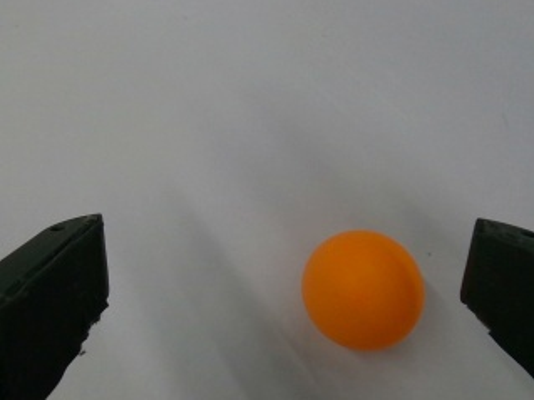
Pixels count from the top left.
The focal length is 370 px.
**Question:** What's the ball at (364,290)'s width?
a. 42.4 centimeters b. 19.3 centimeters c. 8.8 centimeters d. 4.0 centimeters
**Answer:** d.

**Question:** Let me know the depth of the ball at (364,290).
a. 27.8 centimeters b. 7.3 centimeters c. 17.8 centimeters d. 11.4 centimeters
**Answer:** d.

